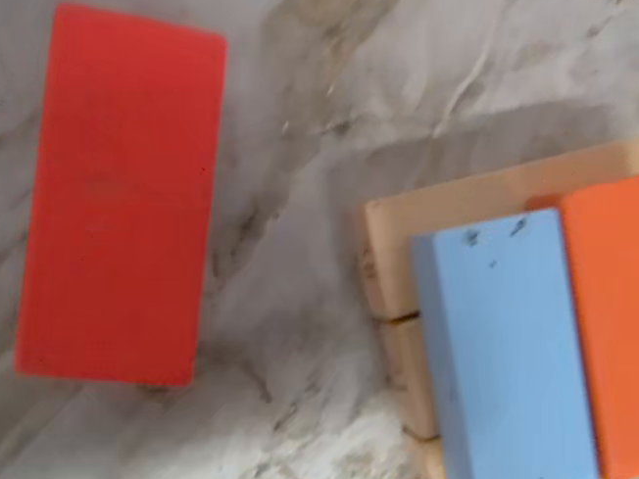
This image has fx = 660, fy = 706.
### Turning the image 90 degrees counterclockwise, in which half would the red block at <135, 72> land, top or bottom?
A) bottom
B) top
A) bottom

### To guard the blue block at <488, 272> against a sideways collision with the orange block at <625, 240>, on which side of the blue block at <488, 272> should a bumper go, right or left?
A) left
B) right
B) right

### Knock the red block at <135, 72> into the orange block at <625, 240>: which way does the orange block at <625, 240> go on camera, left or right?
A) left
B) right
B) right

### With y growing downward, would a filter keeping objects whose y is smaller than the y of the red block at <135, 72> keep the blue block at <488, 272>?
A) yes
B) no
B) no

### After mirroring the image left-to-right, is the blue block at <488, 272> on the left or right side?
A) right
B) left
B) left

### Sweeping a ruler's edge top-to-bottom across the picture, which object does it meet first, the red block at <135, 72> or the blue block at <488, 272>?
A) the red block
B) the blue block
A) the red block

